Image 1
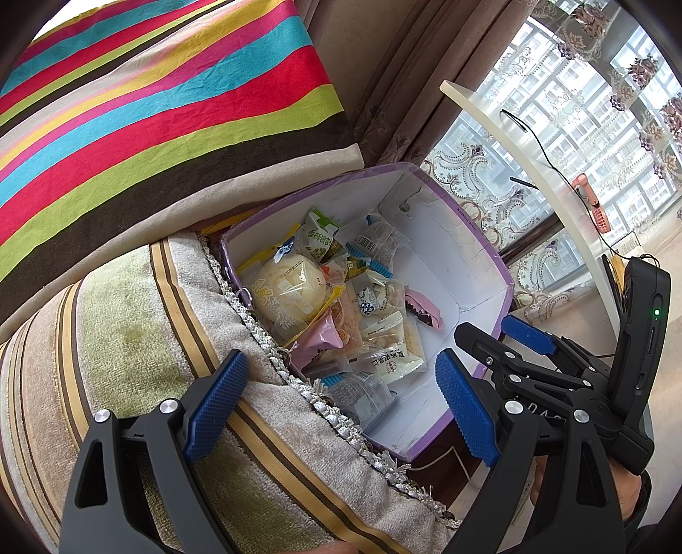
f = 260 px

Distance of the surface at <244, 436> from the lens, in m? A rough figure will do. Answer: 0.08 m
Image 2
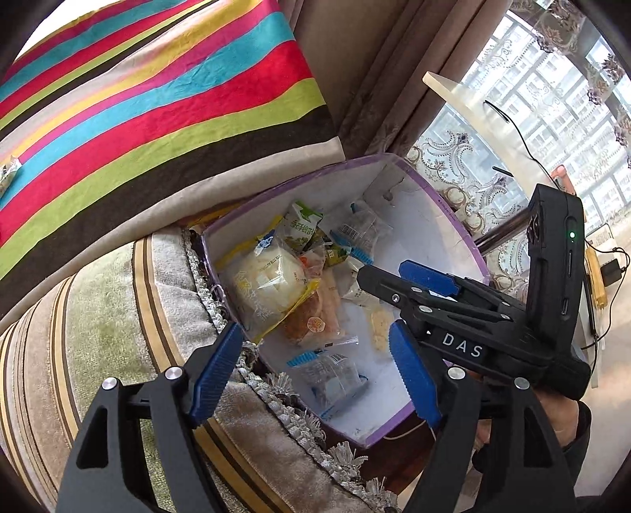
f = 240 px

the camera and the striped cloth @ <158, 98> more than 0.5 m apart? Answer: no
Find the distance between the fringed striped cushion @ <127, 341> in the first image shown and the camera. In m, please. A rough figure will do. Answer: 0.08 m
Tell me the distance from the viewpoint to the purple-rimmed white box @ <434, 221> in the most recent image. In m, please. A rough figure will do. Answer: 0.35 m
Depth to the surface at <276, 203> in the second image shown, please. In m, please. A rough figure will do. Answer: 0.26 m
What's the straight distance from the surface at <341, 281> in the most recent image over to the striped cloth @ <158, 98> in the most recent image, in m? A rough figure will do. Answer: 0.36 m
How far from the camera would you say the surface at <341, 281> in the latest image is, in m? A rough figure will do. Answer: 0.33 m
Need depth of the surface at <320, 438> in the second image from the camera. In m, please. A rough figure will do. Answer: 0.12 m
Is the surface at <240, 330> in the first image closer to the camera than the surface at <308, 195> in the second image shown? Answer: yes
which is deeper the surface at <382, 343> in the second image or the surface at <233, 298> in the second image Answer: the surface at <382, 343> in the second image
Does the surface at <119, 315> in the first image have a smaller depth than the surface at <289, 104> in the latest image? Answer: yes
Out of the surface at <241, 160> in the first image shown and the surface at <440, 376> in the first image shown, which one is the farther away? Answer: the surface at <241, 160> in the first image shown
